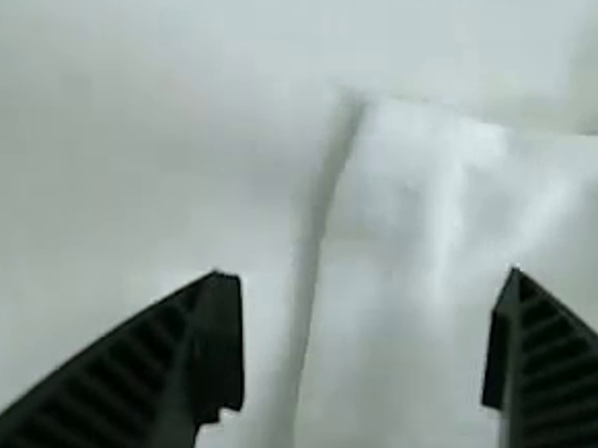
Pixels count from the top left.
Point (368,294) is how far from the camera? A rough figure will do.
16cm
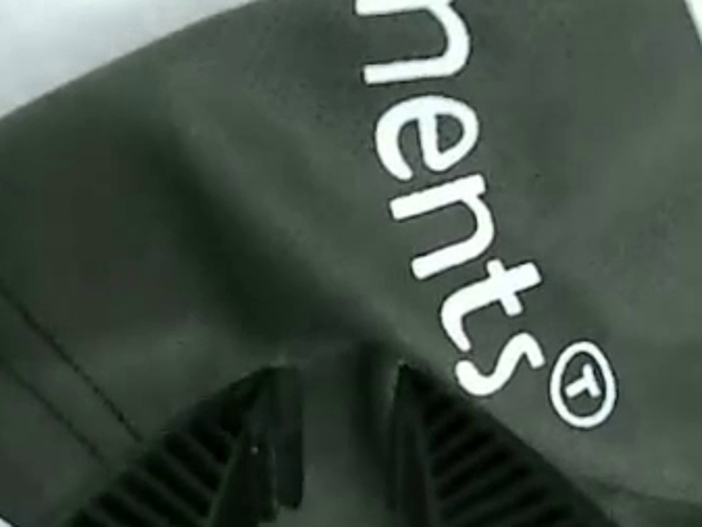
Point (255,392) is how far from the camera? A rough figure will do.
12cm
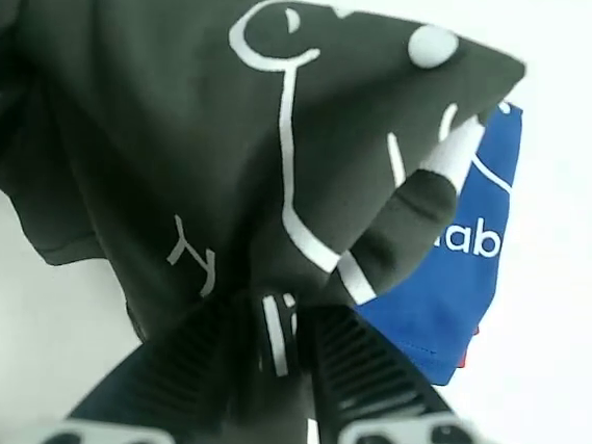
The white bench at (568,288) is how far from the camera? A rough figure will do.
30cm
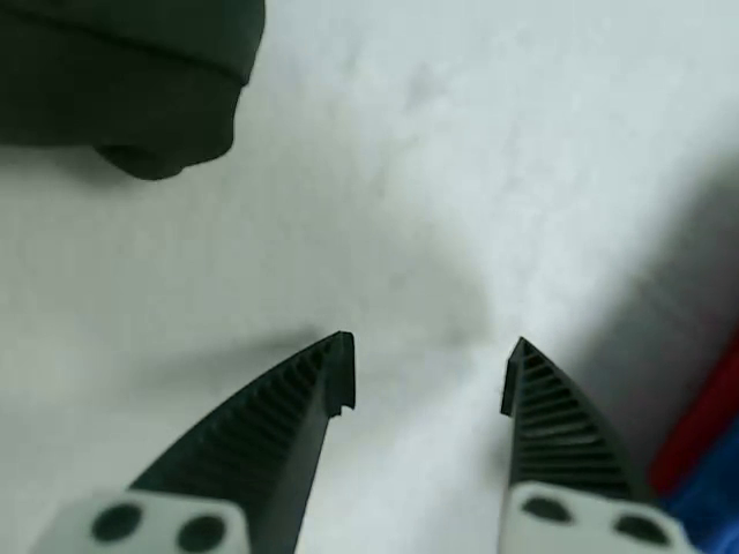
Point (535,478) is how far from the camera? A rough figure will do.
8cm
